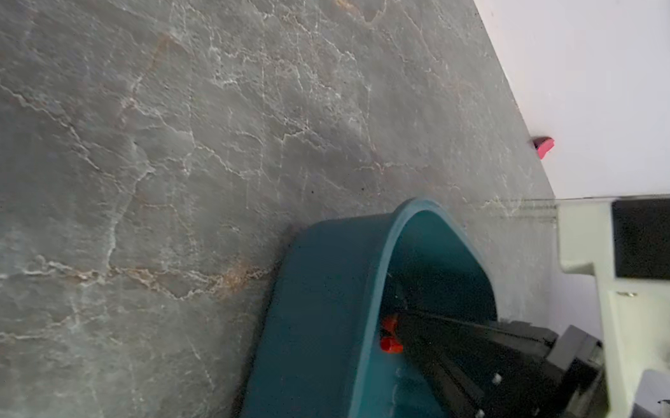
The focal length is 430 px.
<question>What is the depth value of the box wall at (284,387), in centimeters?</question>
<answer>17.5 centimeters</answer>
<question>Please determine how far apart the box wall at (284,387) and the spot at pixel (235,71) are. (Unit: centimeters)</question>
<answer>13.4 centimeters</answer>
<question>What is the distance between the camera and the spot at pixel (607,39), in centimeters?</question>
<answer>55.3 centimeters</answer>
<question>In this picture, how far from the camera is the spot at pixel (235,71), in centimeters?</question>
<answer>19.7 centimeters</answer>
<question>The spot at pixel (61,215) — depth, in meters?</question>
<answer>0.130 meters</answer>
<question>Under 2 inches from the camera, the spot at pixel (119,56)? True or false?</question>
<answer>false</answer>
